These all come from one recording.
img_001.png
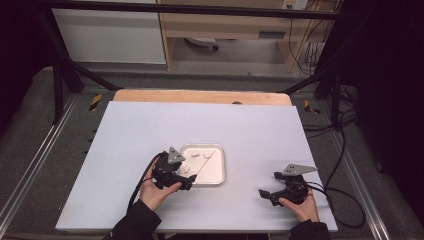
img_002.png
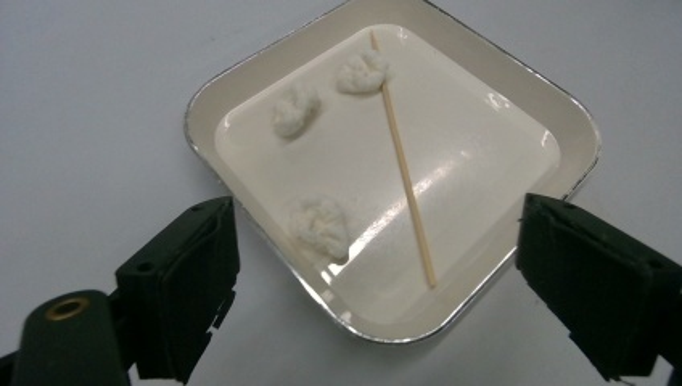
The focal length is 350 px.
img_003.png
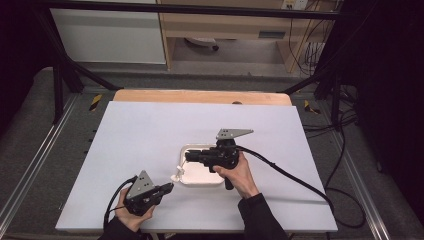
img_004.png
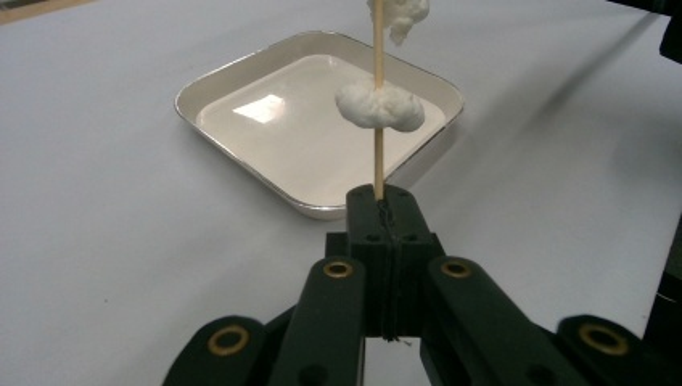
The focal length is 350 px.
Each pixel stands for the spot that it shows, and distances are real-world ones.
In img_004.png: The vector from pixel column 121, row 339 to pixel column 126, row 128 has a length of 14.2 cm.
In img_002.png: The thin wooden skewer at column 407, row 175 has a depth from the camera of 16.3 cm.
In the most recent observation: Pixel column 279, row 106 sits 24.3 cm from the camera.
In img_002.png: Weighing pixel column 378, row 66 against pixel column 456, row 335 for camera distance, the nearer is pixel column 456, row 335.
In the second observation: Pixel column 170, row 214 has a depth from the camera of 15.6 cm.
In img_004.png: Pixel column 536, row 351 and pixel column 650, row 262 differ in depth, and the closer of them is pixel column 536, row 351.
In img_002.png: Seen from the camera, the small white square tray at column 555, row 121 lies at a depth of 17.0 cm.
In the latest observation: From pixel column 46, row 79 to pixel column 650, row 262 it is 40.3 cm.
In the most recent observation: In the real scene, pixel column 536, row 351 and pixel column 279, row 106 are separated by 22.2 cm, point to point.
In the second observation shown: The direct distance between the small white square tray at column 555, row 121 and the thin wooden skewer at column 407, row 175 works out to 8.0 cm.
